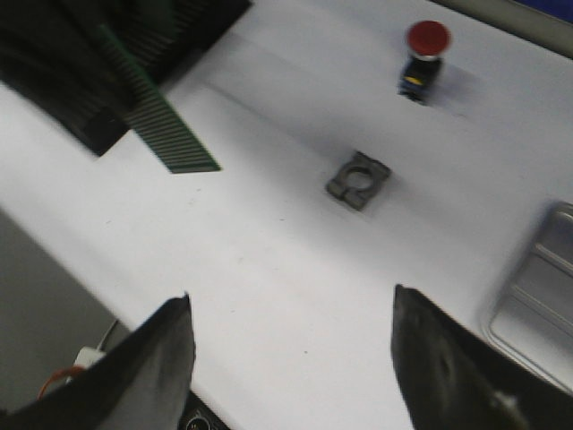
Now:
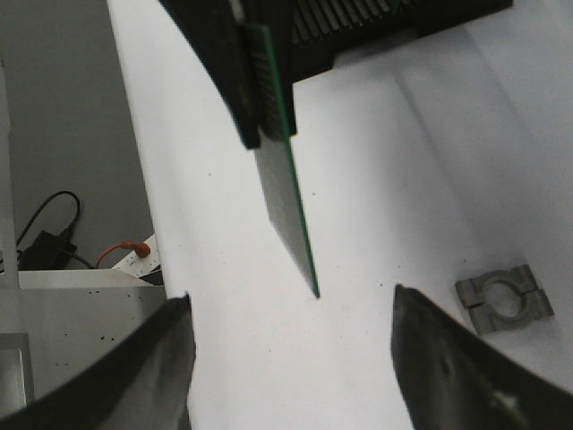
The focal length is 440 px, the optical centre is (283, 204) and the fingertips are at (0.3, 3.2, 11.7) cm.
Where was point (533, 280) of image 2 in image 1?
[367, 157]
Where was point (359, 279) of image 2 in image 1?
[264, 224]
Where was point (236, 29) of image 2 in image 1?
[79, 31]
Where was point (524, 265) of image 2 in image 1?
[357, 153]
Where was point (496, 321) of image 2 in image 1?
[362, 193]
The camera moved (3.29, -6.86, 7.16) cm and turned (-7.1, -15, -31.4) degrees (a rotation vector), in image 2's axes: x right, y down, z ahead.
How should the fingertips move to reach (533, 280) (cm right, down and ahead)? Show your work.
In image 1: (367, 157)
Lens distortion: small
Without the rotation = (367, 157) rotated by (7.1, 15, 31.4) degrees = (522, 186)
Parallax in y = 186 - 280 = -94 px
Pixels from centre = 186 - 204 = -18 px
Depth = (focal length * move down - pixels from centre * move ahead) / parallax = (440 * (-6.86) - (-18) * 7.16) / (-94) = (-3018.4 - (-128.88)) / (-94) = -2889.52 / (-94) = 30.7 cm
Right of the camera: about 17.2 cm
Down from the camera: about 5.2 cm
Offset = (right, down, depth) - fingertips = (17.2, 5.2, 30.7) - (0.3, 3.2, 11.7) = (16.9, 2.0, 19.0) cm
If I closed now, would that point be between the fingertips? no
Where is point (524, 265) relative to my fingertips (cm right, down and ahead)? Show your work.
In image 1: (357, 153)
Lens distortion: small
Without the rotation = (357, 153) rotated by (7.1, 15, 31.4) degrees = (514, 177)
Parallax in y = 177 - 265 = -88 px
Pixels from centre = 177 - 204 = -27 px
Depth = (focal length * move down - pixels from centre * move ahead) / parallax = (440 * (-6.86) - (-27) * 7.16) / (-88) = (-3018.4 - (-193.32)) / (-88) = -2825.08 / (-88) = 32.1 cm
Right of the camera: about 17.3 cm
Down from the camera: about 4.4 cm
Offset = (right, down, depth) - fingertips = (17.3, 4.4, 32.1) - (0.3, 3.2, 11.7) = (17.0, 1.2, 20.4) cm
If I closed now, would that point be between the fingertips? no
